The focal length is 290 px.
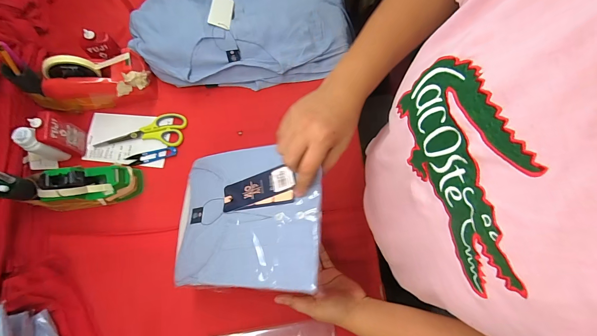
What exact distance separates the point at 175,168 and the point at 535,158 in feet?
1.89

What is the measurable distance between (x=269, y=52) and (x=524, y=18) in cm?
50.4

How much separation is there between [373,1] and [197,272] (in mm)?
1071

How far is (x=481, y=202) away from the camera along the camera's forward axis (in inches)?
9.13

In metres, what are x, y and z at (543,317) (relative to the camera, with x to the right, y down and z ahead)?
(0.173, 0.106, 0.207)

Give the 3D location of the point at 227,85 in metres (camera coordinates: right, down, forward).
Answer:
(-0.156, -0.182, 0.642)

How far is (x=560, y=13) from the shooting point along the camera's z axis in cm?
18.6

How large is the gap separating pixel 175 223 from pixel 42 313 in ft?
0.82

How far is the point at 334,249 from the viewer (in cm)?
56.9

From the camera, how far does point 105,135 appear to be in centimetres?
61.6

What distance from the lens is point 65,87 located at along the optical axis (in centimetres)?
54.9

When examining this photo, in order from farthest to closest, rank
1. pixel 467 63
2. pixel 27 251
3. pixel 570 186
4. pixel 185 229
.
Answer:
pixel 27 251 → pixel 185 229 → pixel 467 63 → pixel 570 186

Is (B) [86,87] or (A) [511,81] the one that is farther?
(B) [86,87]

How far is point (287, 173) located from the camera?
0.42m

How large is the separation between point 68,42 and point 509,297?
90.6 cm

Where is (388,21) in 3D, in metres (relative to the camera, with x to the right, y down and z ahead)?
(0.115, -0.187, 0.376)

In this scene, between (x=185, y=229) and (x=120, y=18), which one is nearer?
(x=185, y=229)

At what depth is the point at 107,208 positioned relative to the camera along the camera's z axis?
57.8 centimetres

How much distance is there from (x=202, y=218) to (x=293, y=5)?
516mm

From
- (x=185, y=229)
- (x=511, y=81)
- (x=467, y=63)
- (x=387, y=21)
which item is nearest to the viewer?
(x=511, y=81)

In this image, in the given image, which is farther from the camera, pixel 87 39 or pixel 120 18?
pixel 120 18

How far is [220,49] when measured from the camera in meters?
0.61

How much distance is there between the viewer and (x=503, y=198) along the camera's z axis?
0.704 feet
